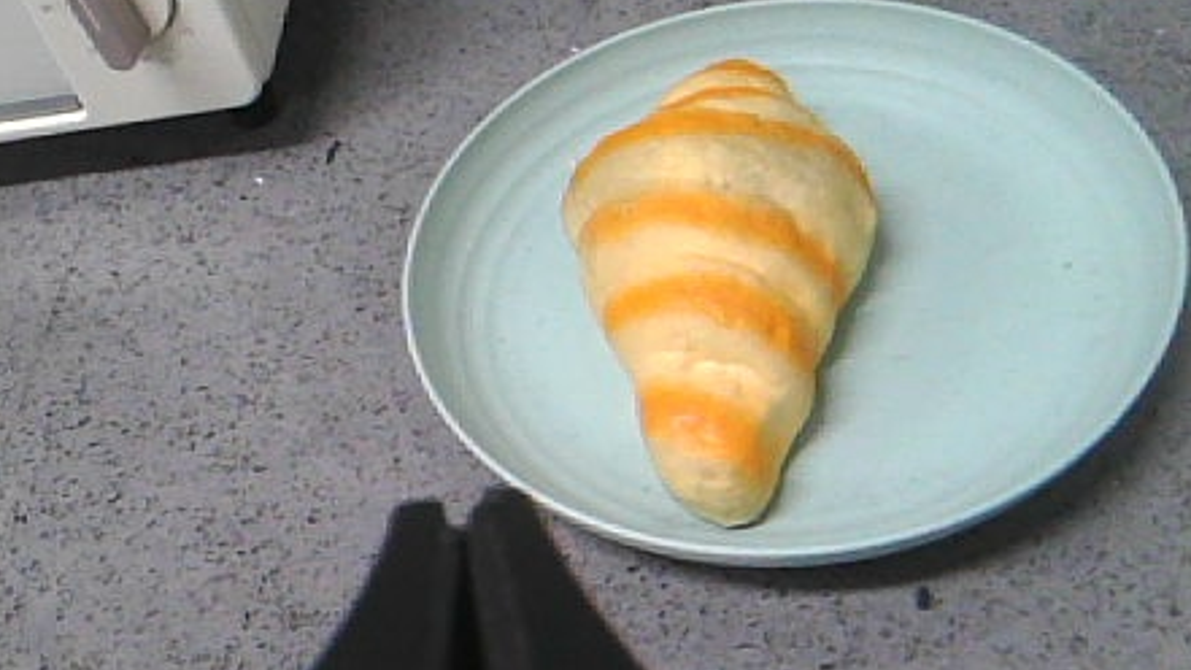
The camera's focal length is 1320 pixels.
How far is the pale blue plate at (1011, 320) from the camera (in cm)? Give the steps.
Actual size ≈ 19.6 cm
Edge pixels: (403, 283), (1184, 283)
Size in pixels = 1184 - 403 = 781 px
Distance = focal length * actual size / size in pixels = 1320 * 19.6 / 781 = 33.1 cm
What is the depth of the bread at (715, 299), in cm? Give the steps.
Actual size ≈ 7.5 cm
Edge pixels: (611, 342), (874, 235)
Size in pixels = sqrt((874 - 611)^2 + (342 - 235)^2) = 284 px
Distance = focal length * actual size / size in pixels = 1320 * 7.5 / 284 = 34.9 cm
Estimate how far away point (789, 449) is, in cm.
32.3
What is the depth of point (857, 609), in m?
0.301
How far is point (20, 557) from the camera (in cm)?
36.9
